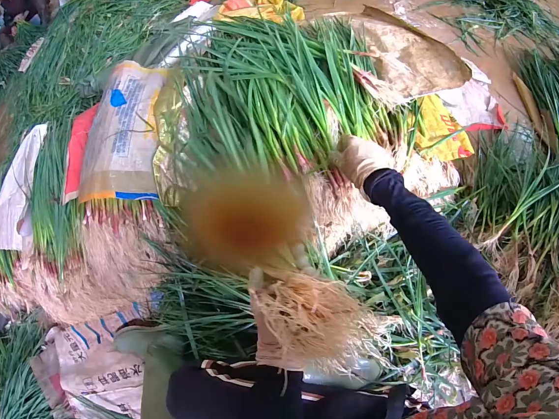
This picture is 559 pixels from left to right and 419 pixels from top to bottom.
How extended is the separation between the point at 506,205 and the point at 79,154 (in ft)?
3.92

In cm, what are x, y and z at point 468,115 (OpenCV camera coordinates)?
(63.4, -34.0, 85.6)

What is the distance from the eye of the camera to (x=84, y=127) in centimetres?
80.5

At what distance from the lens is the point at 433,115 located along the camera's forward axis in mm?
683

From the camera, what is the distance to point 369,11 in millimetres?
850

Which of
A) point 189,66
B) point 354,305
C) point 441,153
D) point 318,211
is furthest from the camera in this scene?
point 189,66

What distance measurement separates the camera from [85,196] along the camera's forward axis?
0.59m

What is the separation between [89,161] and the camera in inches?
24.78

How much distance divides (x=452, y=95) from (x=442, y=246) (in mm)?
832

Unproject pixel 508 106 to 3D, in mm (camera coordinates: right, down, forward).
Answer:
(854, -419, 861)

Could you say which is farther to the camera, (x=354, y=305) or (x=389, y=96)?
(x=389, y=96)

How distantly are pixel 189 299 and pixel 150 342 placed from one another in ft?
0.57

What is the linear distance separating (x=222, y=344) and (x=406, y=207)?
1.640 ft

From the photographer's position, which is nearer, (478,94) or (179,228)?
(179,228)

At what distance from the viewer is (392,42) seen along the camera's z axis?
0.72 metres

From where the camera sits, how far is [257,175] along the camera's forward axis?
0.63 m

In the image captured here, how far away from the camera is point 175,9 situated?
4.369ft

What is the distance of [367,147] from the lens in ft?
1.54

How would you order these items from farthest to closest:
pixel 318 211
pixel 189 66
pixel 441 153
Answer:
pixel 189 66, pixel 441 153, pixel 318 211

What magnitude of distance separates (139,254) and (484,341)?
639 millimetres

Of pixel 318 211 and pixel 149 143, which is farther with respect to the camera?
pixel 149 143

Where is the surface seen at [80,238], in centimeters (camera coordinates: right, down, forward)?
(-47.4, 5.9, 59.9)

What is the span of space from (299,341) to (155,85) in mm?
755
